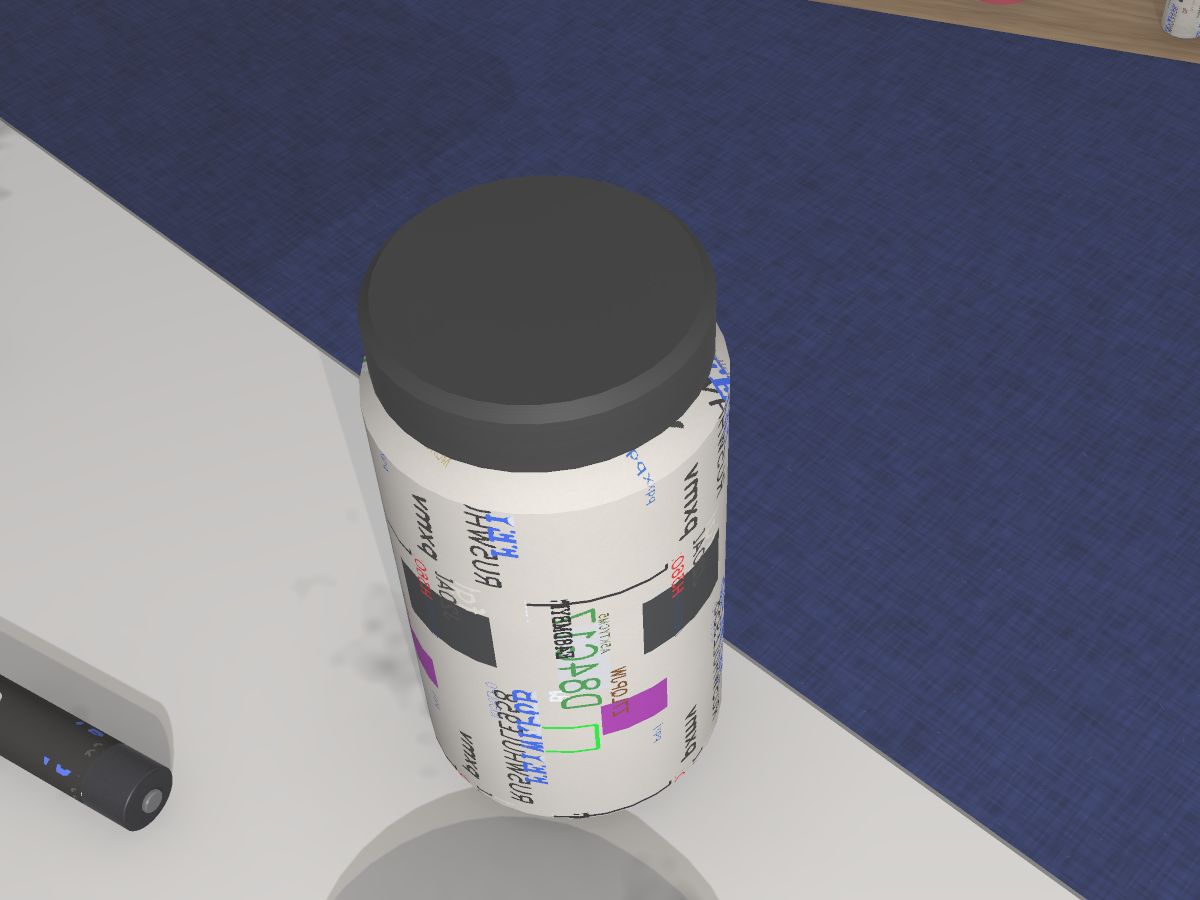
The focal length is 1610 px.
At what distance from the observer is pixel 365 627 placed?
0.363 meters

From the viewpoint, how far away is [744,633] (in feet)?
4.655

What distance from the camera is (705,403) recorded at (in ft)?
0.856

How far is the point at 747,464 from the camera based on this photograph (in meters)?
1.548

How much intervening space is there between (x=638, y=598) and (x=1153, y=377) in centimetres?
143.8

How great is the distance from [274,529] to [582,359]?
161mm

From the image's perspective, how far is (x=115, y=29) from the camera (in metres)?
2.082

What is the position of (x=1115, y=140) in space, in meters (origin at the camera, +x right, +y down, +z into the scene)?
(0.591, -0.355, 1.849)

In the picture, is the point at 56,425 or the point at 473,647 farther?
the point at 56,425

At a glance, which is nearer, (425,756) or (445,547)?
(445,547)

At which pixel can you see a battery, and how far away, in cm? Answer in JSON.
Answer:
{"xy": [80, 759], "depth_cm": 32.7}

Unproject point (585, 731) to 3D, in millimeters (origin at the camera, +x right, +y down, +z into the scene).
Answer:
(-3, 52, 298)

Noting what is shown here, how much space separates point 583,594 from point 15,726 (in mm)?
139

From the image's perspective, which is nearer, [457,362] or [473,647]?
[457,362]

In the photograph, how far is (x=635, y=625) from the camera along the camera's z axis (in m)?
0.278

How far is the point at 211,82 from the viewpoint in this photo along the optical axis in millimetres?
1996

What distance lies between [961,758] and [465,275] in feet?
3.779

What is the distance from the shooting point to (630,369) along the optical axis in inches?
9.54
